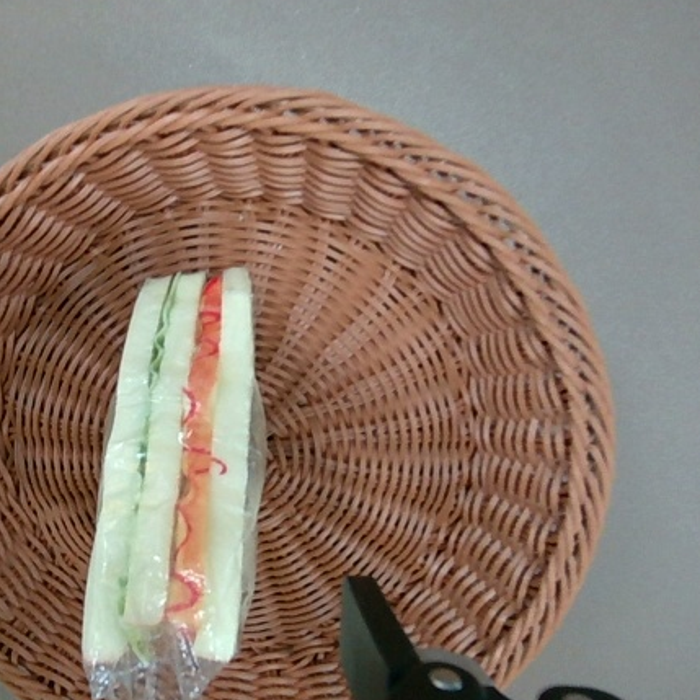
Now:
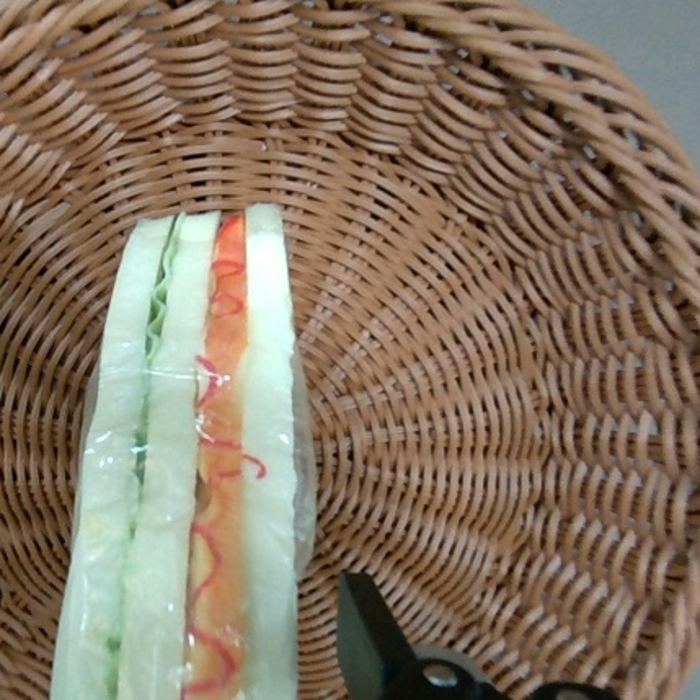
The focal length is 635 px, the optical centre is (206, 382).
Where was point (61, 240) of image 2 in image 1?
[90, 292]
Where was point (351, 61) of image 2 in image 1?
[297, 163]
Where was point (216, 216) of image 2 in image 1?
[204, 275]
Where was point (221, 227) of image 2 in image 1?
[206, 285]
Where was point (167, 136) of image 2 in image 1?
[167, 211]
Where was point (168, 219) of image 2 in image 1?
[168, 278]
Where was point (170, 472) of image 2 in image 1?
[160, 471]
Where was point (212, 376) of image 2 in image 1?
[192, 403]
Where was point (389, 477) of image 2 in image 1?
[343, 467]
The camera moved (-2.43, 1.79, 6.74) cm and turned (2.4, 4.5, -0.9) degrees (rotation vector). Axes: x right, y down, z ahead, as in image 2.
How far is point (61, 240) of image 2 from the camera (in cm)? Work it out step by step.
Match in image 1: (90, 292)
Lens distortion: small
With the camera's turn undone = (90, 292) rotated by (-2.4, -4.5, 0.9) degrees = (40, 315)
Parallax in y = 315 − 240 = 75 px
Pixels from centre = 315 − 382 = -67 px
Depth = (focal length × move down − pixels from centre × move ahead) / parallax = (635 × 1.79 − (-67) × 6.74) / 75 = (1136.65 − (-451.58)) / 75 = 1588.23 / 75 = 21.2 cm
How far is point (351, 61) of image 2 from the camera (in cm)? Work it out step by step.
Match in image 1: (297, 163)
Lens distortion: small
With the camera's turn undone = (297, 163) rotated by (-2.4, -4.5, 0.9) degrees = (249, 195)
Parallax in y = 195 − 61 = 134 px
Pixels from centre = 195 − 382 = -187 px
Depth = (focal length × move down − pixels from centre × move ahead) / parallax = (635 × 1.79 − (-187) × 6.74) / 134 = (1136.65 − (-1260.38)) / 134 = 2397.03 / 134 = 17.9 cm
